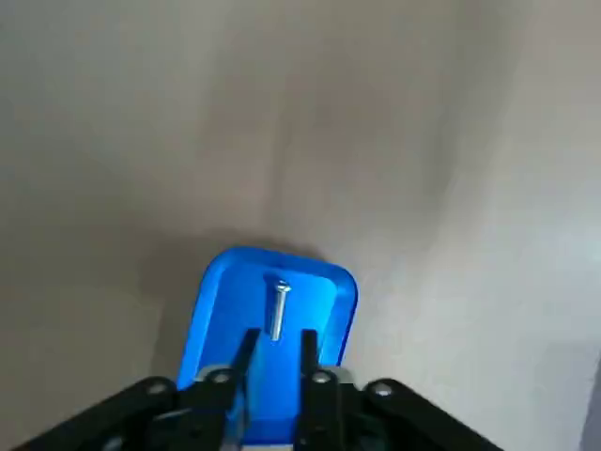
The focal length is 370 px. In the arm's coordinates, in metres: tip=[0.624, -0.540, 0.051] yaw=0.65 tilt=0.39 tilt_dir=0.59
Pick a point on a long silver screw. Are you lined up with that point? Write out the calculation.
Long silver screw: at (277, 307)
Where the gripper would land: (262, 321)
Offset right in the picture ≈ 0.007 m
Offset up in the picture ≈ 0.007 m
Picture right, in the arm's axes = (cos(yaw), sin(yaw)) = (cos(0.65), sin(0.65)) = (0.796, 0.605)
Picture up, in the arm's axes = (-sin(yaw), cos(yaw)) = (-0.605, 0.796)
Move = offset right · picture right + offset up · picture up = 0.007 · (0.796, 0.605) + 0.007 · (-0.605, 0.796) = (0.001, 0.010) m
New position = tip + move = (0.624, -0.540) + (0.001, 0.010) = (0.625, -0.530) m
Distance to move = √(0.001² + 0.010²) = 0.010 m
Lined up (within 0.02 m)? 0.010 < 0.02, so yes
